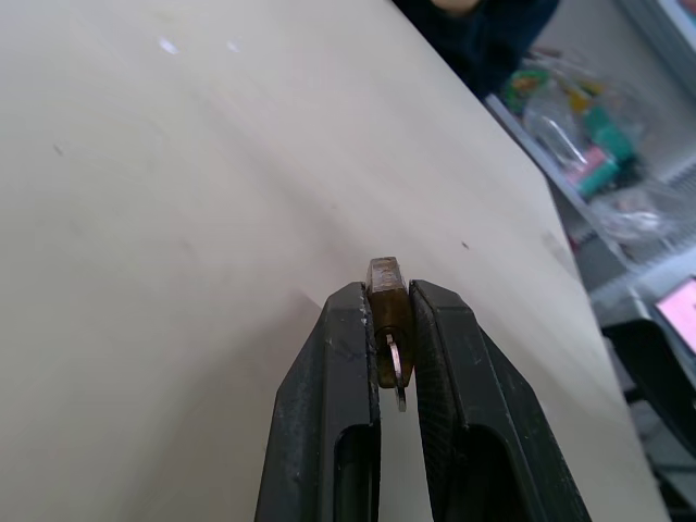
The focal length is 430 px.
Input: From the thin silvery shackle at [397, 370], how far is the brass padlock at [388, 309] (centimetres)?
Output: I'd say 1.3 cm.
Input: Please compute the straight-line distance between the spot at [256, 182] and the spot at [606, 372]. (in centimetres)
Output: My estimate is 25.7 cm.
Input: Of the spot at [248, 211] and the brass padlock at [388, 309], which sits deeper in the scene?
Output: Looks like the spot at [248, 211].
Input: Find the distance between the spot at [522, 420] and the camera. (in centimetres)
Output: 6.2 cm or so.
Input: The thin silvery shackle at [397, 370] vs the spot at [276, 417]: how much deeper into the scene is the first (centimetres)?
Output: Roughly 2.8 cm.
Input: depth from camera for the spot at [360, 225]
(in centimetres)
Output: That's 15.6 cm.
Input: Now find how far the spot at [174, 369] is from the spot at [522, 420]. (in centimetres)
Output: The distance is about 5.9 cm.
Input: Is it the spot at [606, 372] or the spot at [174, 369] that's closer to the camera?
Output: The nearer one is the spot at [174, 369].
